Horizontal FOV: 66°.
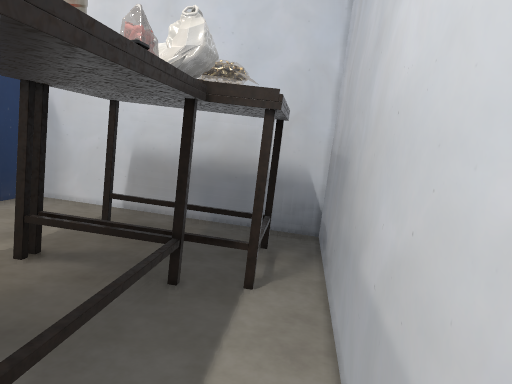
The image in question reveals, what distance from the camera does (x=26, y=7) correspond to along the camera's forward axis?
0.54 meters

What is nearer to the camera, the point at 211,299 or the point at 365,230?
the point at 365,230

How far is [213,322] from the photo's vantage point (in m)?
1.31

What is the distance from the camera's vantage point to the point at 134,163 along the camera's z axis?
9.242ft

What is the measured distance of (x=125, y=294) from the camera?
4.728ft

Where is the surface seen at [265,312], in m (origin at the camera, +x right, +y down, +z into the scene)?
(0.034, 0.434, 1.434)

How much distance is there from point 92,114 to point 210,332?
2.11 meters

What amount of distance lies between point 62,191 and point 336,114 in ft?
6.66

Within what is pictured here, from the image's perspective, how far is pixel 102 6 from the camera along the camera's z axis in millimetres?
2711

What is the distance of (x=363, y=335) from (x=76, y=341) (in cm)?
77.6

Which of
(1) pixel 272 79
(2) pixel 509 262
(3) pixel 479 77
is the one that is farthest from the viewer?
(1) pixel 272 79

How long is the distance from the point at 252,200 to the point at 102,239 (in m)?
1.05

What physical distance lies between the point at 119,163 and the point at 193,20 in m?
1.81

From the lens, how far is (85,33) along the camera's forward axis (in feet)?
2.26

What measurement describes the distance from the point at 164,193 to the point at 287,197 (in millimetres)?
869

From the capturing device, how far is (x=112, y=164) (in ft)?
7.62

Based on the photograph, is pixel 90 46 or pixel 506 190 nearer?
pixel 506 190

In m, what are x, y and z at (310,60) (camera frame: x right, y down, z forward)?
(0.355, -0.856, 2.590)

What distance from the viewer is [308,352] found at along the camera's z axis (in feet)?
3.92

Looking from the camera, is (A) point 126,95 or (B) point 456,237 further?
(A) point 126,95

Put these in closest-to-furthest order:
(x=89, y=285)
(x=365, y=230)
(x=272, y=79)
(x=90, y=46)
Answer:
(x=90, y=46) < (x=365, y=230) < (x=89, y=285) < (x=272, y=79)

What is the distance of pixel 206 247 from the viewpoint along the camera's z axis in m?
2.15

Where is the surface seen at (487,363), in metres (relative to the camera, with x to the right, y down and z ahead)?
(0.200, 0.148, 0.344)
